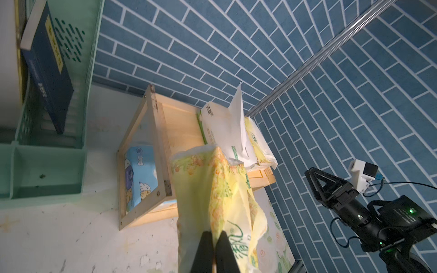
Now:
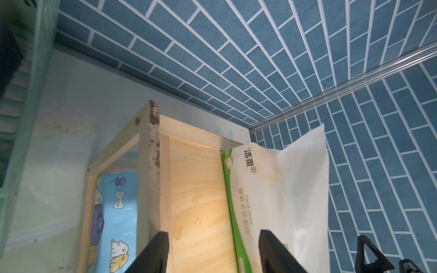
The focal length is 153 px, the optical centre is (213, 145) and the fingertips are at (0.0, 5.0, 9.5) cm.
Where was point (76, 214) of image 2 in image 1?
[114, 178]
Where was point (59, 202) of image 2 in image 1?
[105, 172]
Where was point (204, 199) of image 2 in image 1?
[187, 135]
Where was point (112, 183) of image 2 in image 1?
[134, 151]
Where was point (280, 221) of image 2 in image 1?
[229, 136]
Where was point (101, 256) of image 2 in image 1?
[134, 192]
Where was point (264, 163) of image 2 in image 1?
[217, 110]
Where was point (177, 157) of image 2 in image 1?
[168, 113]
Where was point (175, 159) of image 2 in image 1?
[167, 114]
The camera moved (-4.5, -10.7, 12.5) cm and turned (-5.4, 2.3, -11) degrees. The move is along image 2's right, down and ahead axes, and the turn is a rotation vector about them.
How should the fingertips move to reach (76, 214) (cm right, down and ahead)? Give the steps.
In image 1: (114, 178)
Lens distortion: small
Corrected for the turn = (114, 178) rotated by (5.4, -2.3, 11) degrees = (103, 144)
Shift in y = 144 - 214 = -70 px
Pixels from centre = 144 - 145 = -1 px
Depth = (focal length × move down - pixels from centre × move ahead) / shift = (153 × (-10.7) - (-1) × 12.5) / (-70) = (-1637.1 - (-12.5)) / (-70) = -1624.6 / (-70) = 23.2 cm
Right of the camera ≈ -20.9 cm
Down from the camera ≈ 9.7 cm
From the fingertips = (right, down, depth) - fingertips = (-20.9, 9.7, 23.2) - (0.0, 5.0, 9.5) = (-20.9, 4.7, 13.7) cm
Would closing now pinch that exact spot? no
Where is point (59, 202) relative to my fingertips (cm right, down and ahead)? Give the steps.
In image 1: (105, 172)
Lens distortion: small
Corrected for the turn = (105, 172) rotated by (5.4, -2.3, 11) degrees = (94, 136)
Shift in y = 136 - 202 = -66 px
Pixels from centre = 136 - 145 = -9 px
Depth = (focal length × move down - pixels from centre × move ahead) / shift = (153 × (-10.7) - (-9) × 12.5) / (-66) = (-1637.1 - (-112.5)) / (-66) = -1524.6 / (-66) = 23.1 cm
Right of the camera ≈ -23.3 cm
Down from the camera ≈ 8.0 cm
From the fingertips = (right, down, depth) - fingertips = (-23.3, 8.0, 23.1) - (0.0, 5.0, 9.5) = (-23.3, 3.0, 13.6) cm
Would closing now pinch that exact spot? no
